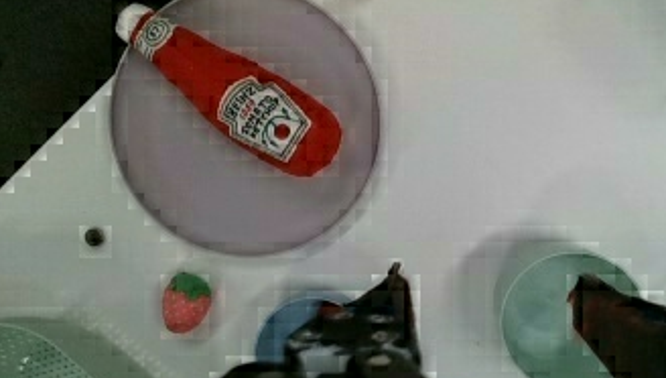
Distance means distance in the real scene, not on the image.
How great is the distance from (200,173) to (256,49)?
0.128 m

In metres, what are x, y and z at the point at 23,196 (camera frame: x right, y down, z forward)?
(-0.286, 0.007, 0.605)

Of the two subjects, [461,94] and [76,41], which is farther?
[76,41]

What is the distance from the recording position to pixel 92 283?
602 millimetres

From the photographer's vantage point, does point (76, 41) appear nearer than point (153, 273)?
No

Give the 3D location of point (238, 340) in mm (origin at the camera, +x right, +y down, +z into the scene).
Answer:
(-88, 142, 598)

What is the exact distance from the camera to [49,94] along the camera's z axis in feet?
4.359

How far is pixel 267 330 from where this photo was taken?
59.6cm

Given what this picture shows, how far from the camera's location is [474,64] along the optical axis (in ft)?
1.963

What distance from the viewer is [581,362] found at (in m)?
0.574

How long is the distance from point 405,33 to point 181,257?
0.299 m

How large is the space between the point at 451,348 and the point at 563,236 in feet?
0.498

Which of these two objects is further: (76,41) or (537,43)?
(76,41)

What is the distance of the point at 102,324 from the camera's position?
1.972ft

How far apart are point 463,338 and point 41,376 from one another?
381 millimetres

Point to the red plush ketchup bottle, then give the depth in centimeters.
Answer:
(232, 106), 53.4 centimeters

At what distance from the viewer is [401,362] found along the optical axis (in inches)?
4.29

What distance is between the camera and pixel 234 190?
59.7cm
